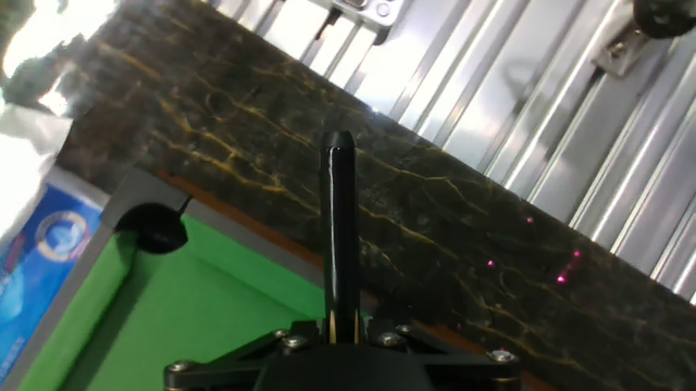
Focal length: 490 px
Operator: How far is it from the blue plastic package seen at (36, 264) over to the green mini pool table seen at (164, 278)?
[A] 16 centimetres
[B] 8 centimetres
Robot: B
